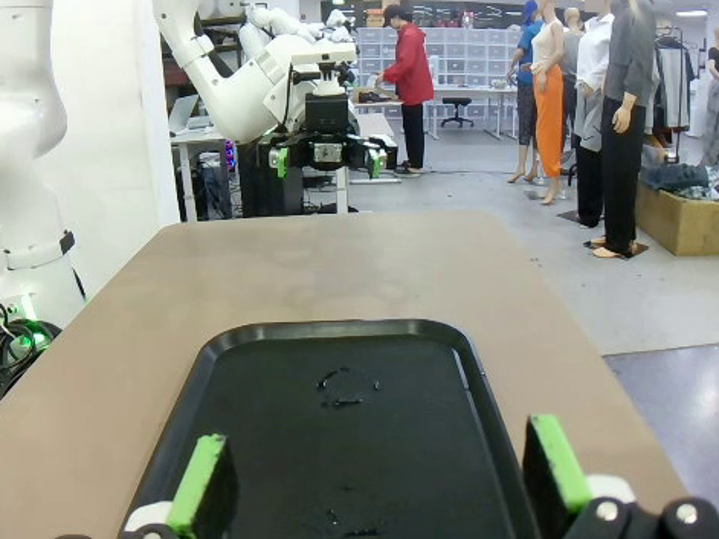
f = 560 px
The depth of pixel (614, 156) is 115.5 inches.
The depth of pixel (396, 454) is 14.9 inches.
The depth of pixel (99, 173) is 70.1 inches.
The depth of pixel (611, 507) is 3.6 inches.
